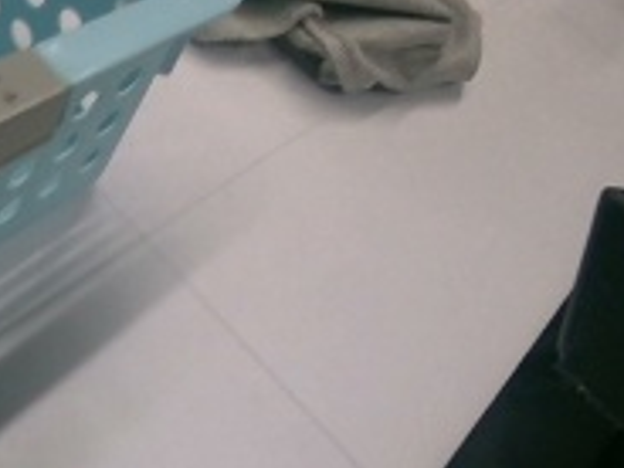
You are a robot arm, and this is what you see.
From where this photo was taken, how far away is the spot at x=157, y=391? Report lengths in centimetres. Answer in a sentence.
The spot at x=157, y=391 sits about 18.8 centimeters away.
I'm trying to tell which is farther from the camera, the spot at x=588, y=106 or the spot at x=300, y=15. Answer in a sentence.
The spot at x=588, y=106 sits farther back.
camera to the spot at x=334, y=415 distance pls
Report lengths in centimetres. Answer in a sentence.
Its depth is about 21.3 centimeters.
